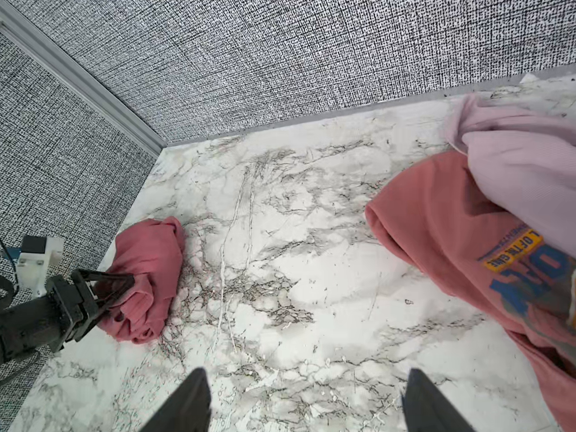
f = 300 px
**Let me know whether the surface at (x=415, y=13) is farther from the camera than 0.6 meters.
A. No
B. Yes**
A.

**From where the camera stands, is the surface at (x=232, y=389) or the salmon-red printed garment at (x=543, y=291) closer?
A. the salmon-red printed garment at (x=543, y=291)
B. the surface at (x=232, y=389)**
A.

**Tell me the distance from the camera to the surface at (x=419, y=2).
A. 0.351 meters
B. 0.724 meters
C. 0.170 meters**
A.

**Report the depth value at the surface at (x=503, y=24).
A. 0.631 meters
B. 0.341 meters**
B.

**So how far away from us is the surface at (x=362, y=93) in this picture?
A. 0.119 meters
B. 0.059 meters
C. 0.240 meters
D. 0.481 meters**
D.

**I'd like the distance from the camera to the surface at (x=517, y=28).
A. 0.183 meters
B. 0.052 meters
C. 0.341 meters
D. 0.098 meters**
C.

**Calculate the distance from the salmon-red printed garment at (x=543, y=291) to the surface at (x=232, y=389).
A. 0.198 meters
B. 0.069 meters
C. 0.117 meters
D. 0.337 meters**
D.

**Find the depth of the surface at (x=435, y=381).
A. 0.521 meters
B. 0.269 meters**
B.

